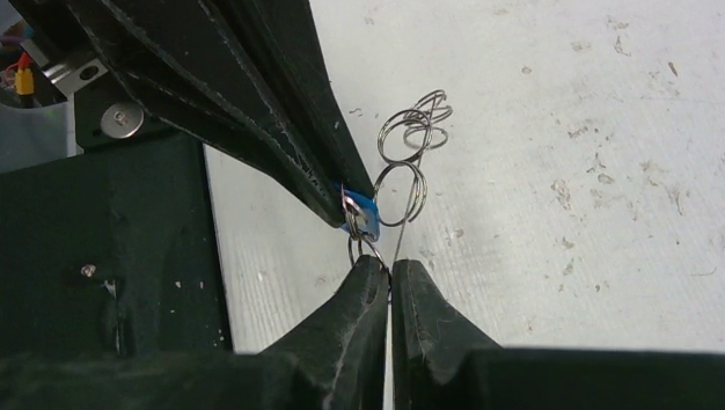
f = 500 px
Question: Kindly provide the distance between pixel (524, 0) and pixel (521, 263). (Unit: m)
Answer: 0.218 m

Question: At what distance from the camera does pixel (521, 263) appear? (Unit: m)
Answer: 0.309 m

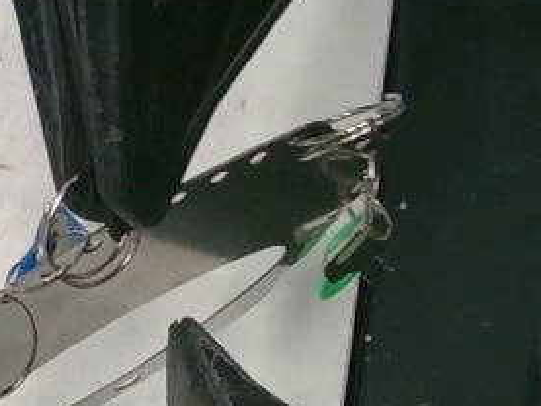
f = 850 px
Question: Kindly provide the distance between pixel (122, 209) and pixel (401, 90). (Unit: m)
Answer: 0.248 m

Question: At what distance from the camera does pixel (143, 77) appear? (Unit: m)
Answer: 0.144 m

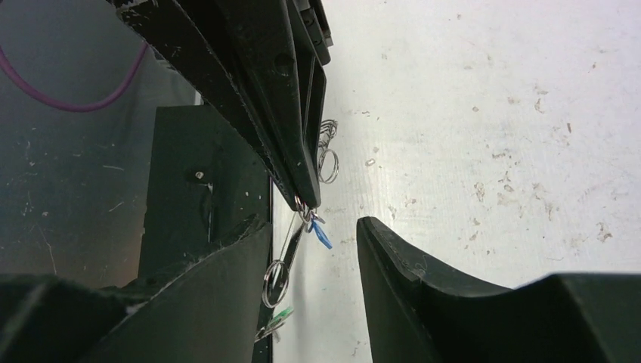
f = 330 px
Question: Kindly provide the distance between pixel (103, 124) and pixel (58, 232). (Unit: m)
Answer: 0.129 m

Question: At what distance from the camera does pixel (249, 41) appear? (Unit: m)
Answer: 0.120 m

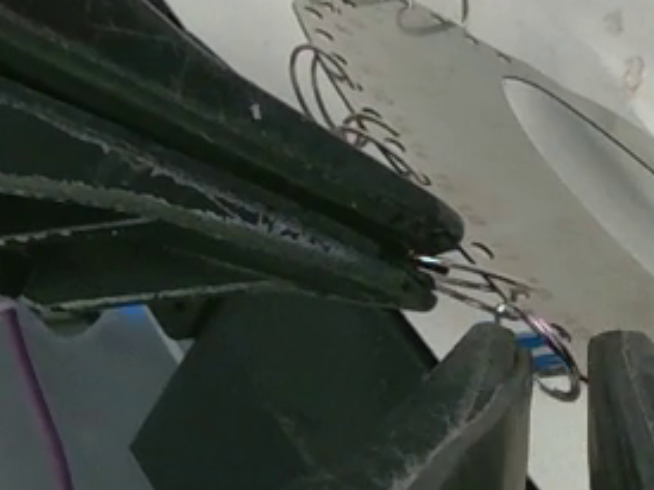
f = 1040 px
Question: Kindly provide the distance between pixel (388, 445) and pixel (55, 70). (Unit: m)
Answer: 0.069 m

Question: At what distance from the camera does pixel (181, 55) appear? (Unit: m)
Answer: 0.141 m

